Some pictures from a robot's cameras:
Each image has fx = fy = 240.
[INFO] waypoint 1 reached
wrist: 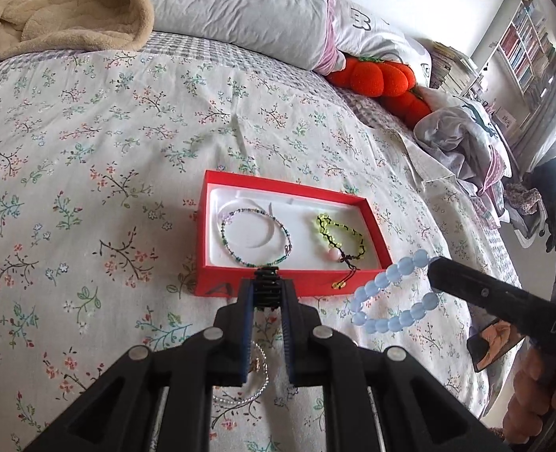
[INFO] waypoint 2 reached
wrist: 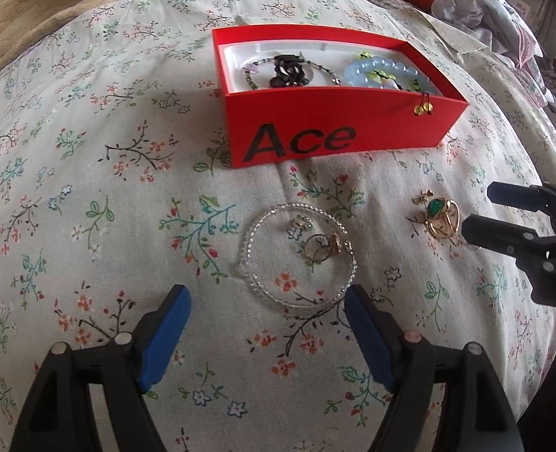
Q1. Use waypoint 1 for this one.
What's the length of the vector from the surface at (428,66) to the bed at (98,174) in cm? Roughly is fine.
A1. Straight-line distance, the surface at (428,66) to the bed at (98,174): 132 centimetres.

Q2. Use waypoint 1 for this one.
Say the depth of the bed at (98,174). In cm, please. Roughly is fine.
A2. The estimated depth of the bed at (98,174) from the camera is 20 centimetres.

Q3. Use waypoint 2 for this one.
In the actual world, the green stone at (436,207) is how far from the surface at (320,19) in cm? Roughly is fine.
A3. From the green stone at (436,207) to the surface at (320,19) it is 36 centimetres.

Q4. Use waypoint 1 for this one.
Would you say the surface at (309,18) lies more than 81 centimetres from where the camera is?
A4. no

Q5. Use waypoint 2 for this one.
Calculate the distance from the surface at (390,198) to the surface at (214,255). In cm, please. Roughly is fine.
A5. Measured point to point, the surface at (390,198) and the surface at (214,255) are 11 centimetres apart.

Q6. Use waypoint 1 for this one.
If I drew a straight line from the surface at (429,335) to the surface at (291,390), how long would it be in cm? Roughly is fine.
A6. Straight-line distance, the surface at (429,335) to the surface at (291,390): 22 centimetres.

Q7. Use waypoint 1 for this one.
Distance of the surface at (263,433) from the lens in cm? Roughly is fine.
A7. The z-distance from the camera to the surface at (263,433) is 14 centimetres.

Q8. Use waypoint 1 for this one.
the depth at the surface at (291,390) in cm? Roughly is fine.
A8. The range from the camera to the surface at (291,390) is 17 centimetres.

